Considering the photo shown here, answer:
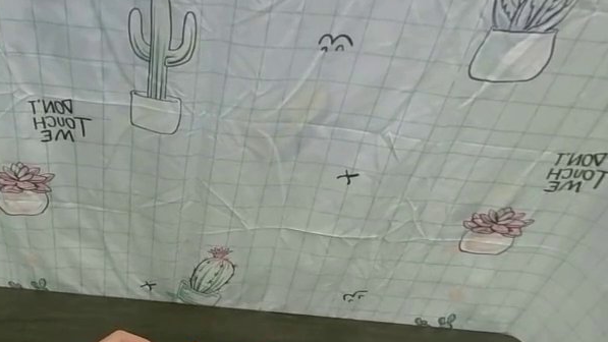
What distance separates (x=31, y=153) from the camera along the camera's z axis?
1.781ft

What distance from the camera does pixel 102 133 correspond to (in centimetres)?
55.1

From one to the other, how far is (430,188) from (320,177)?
13.2 centimetres

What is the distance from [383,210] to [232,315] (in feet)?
0.886

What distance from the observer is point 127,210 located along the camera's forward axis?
606mm

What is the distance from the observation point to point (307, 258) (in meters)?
0.680

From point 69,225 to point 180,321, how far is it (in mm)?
220

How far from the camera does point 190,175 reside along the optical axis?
588 millimetres

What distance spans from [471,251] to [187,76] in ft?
1.495

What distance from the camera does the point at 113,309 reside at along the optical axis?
2.140ft

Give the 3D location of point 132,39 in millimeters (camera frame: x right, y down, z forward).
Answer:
(-174, -151, 500)

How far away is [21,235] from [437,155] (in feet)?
1.747

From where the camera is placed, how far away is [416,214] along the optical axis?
665 mm

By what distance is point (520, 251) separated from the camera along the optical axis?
72.8 cm

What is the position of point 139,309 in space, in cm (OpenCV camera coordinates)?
(-23.2, 22.1, 66.5)

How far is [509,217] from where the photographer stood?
694mm

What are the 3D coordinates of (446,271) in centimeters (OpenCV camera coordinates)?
(19.1, 15.5, 72.9)

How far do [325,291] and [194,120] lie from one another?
34.3 cm
